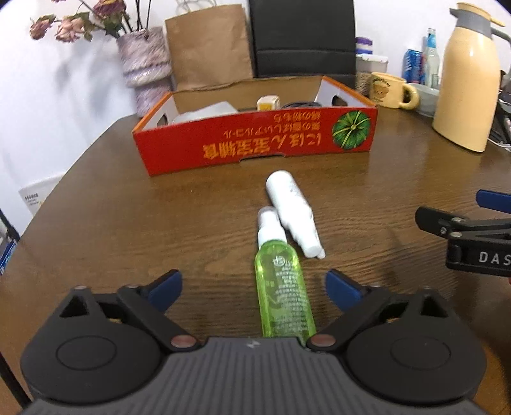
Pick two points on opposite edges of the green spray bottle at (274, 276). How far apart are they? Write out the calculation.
Real size ≈ 2.9 cm
Edge pixels: (256, 279), (301, 273)
Apparent size = √((301 - 256)² + (279 - 273)²) = 45 px
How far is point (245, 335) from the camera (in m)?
0.147
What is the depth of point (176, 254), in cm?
20.6
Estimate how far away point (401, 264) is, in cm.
17.4
